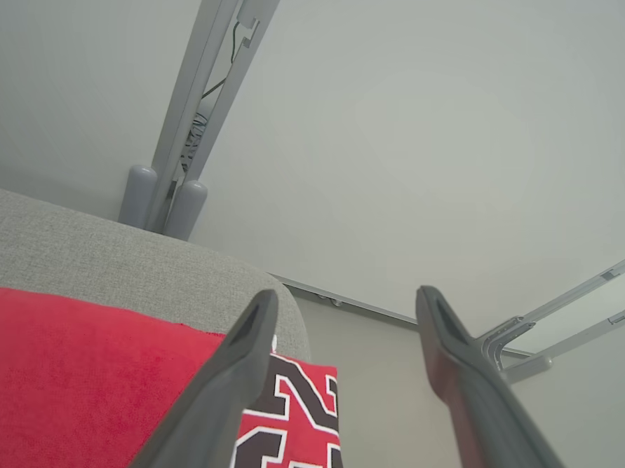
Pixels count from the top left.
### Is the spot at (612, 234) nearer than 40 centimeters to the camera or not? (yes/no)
No.

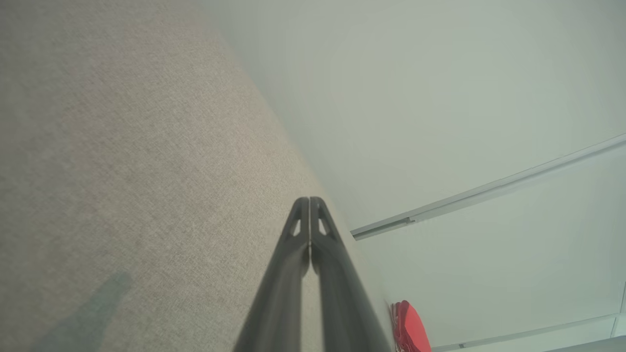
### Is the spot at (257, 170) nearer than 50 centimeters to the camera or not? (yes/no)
Yes.

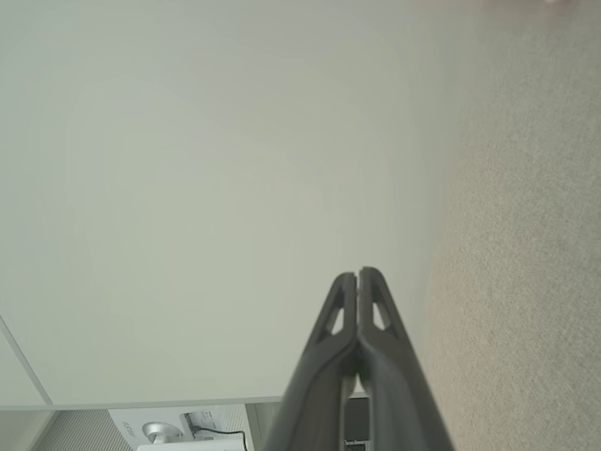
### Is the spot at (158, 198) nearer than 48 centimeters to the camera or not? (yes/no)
No.

